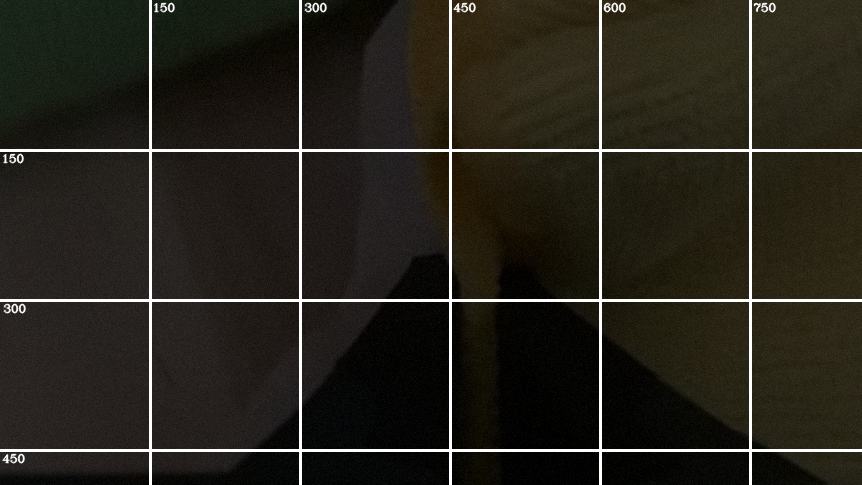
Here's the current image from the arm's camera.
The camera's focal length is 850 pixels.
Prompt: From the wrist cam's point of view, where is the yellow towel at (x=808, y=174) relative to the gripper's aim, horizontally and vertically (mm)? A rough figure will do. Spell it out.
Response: Forty-eight millimetres to the right, eleven millimetres up.

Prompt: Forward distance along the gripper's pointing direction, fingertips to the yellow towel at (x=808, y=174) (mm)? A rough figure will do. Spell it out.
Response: Fifteen millimetres.

